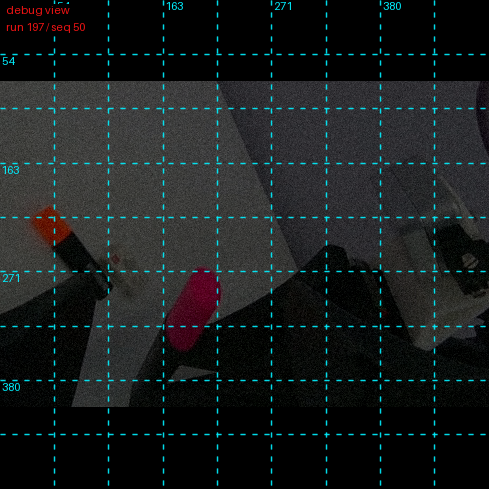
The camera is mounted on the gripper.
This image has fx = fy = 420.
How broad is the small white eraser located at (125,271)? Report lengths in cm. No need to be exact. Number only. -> 3
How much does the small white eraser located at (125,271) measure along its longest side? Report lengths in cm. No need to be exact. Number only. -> 6
